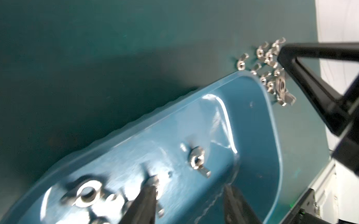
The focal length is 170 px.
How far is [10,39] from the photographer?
0.13 metres

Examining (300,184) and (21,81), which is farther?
(300,184)

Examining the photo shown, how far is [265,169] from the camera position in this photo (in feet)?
0.76

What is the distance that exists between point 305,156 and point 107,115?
1.501 ft

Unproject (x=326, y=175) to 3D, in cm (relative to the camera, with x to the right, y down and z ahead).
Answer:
(43.1, 17.3, 49.2)

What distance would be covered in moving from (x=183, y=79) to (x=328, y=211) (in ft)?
2.00

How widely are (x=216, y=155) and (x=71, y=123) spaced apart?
0.17 meters

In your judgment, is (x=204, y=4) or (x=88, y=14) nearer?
(x=88, y=14)

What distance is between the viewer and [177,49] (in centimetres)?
20.0

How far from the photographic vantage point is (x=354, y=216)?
1.749ft

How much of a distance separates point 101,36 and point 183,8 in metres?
0.10

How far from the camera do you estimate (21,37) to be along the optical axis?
0.13 m

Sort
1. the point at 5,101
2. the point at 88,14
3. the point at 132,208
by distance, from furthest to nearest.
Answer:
the point at 88,14
the point at 5,101
the point at 132,208

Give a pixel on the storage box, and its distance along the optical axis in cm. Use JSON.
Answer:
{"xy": [254, 118], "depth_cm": 22.1}

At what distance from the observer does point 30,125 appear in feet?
0.45

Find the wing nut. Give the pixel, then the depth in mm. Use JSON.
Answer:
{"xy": [197, 161], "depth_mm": 221}

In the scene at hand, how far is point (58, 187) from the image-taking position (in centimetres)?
14.7

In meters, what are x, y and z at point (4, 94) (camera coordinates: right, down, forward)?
(-0.119, -0.012, 0.127)

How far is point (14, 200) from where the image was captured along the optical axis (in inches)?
5.28
